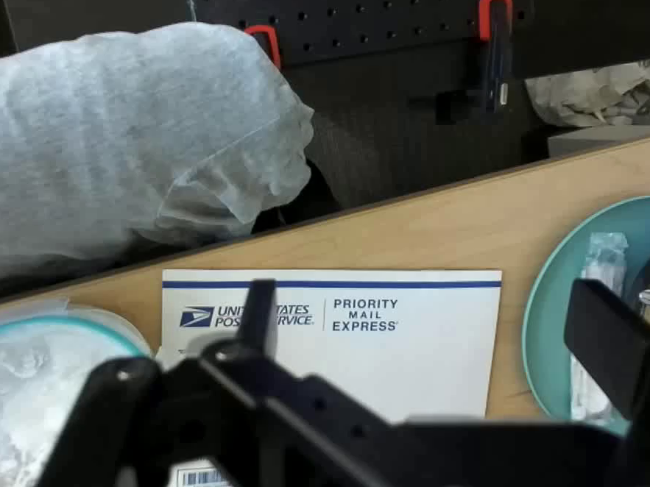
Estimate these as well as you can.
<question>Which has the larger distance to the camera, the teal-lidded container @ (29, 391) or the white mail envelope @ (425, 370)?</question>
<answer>white mail envelope</answer>
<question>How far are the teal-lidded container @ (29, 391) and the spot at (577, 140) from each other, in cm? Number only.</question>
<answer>111.4</answer>
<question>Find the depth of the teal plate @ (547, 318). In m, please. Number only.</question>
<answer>0.544</answer>
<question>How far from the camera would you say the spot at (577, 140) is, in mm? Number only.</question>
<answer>1151</answer>
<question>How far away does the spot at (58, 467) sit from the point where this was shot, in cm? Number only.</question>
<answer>8.3</answer>
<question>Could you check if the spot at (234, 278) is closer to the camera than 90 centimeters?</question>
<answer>Yes.</answer>
